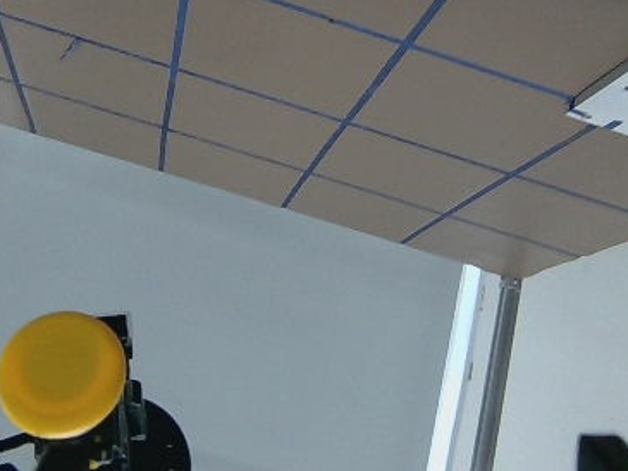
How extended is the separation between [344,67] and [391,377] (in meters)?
1.898

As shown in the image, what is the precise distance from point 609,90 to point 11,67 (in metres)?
0.833

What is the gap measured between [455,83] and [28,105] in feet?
2.488

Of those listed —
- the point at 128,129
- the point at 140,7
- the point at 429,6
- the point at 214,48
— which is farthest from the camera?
the point at 128,129

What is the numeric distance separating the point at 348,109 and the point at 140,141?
0.467 m

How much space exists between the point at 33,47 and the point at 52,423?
910 millimetres

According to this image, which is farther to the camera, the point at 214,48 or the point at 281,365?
the point at 281,365

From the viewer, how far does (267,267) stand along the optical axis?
263.4cm

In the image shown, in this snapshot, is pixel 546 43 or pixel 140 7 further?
pixel 140 7

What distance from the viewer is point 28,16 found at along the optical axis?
97.6 centimetres

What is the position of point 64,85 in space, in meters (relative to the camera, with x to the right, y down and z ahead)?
(-0.377, -0.227, 1.174)

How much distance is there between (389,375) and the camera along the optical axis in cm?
268.3

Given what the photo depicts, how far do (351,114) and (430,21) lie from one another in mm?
268

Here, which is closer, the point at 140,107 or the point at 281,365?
the point at 140,107

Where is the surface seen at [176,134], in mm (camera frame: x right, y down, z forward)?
(-223, -163, 1272)

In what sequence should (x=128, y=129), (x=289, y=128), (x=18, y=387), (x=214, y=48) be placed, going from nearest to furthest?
(x=18, y=387)
(x=214, y=48)
(x=289, y=128)
(x=128, y=129)

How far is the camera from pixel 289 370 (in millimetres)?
2617

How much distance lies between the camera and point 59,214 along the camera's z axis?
2.518 m

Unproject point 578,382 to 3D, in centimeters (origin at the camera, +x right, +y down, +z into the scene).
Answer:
(87.3, 48.2, 272.7)

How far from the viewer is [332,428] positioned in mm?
2627

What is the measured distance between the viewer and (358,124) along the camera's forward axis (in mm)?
1063

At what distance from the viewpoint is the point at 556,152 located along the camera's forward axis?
1007mm

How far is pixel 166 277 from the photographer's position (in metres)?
2.569
